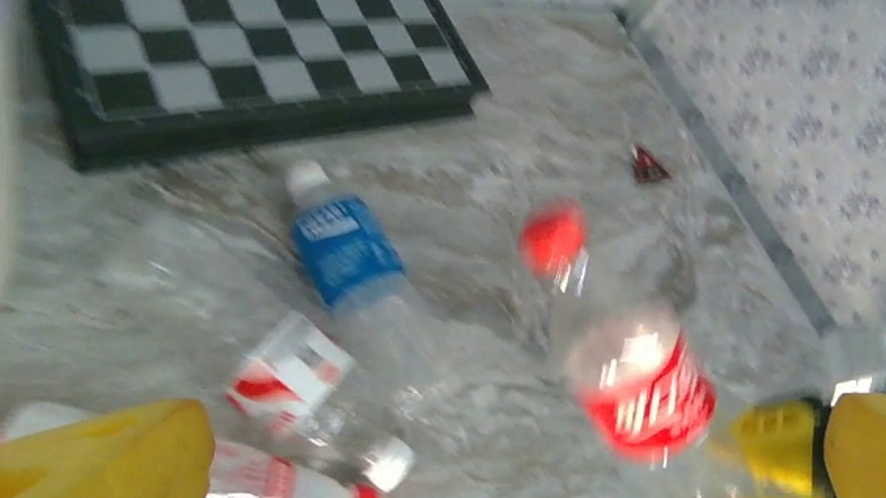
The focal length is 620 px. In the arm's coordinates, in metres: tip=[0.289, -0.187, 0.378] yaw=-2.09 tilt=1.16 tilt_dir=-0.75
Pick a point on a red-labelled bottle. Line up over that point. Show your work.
Red-labelled bottle: pixel (641, 395)
Spot straight below the gripper: below the picture
Offset right in the picture ≈ 0.145 m
Offset up in the picture ≈ 0.077 m
Picture right, in the arm's axes = (cos(yaw), sin(yaw)) = (cos(-2.09), sin(-2.09)) = (-0.496, -0.868)
Picture up, in the arm's axes = (-sin(yaw), cos(yaw)) = (0.868, -0.496)
Move = offset right × picture right + offset up × picture up = 0.145 × (-0.496, -0.868) + 0.077 × (0.868, -0.496) = (-0.005, -0.164) m
Target = tip + move = (0.289, -0.187) + (-0.005, -0.164) = (0.284, -0.351) m
Length of the move = √((-0.005)² + (-0.164)²) = 0.164 m
Lined up before moving (within 0.02 m)? 0.164 ≥ 0.02, so no
